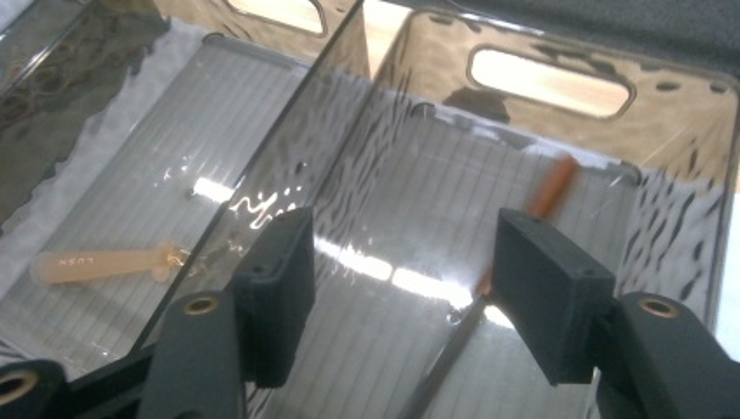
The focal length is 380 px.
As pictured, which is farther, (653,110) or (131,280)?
(131,280)

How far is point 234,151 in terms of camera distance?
0.866ft

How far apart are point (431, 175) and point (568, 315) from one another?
17.6cm

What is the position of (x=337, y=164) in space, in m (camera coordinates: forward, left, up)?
(0.172, 0.014, 0.020)

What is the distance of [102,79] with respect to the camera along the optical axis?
252mm

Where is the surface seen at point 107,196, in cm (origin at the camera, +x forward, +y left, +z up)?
(25.8, 18.0, 0.9)

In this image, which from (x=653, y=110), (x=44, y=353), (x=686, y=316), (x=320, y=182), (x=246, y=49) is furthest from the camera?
(x=246, y=49)

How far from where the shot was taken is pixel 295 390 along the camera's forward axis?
20.3cm

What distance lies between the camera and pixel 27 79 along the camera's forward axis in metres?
0.213

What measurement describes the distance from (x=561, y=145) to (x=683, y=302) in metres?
0.119

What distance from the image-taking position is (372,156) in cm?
21.5

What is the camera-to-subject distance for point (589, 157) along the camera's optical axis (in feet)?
0.765

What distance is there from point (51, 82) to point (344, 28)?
18.0 cm

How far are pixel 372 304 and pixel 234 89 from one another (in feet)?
0.621

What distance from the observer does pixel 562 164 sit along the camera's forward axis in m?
0.235

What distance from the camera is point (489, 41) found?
197mm

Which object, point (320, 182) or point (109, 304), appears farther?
point (109, 304)

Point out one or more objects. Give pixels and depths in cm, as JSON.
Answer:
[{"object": "wooden-handled utensil", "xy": [552, 187], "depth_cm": 23.1}]
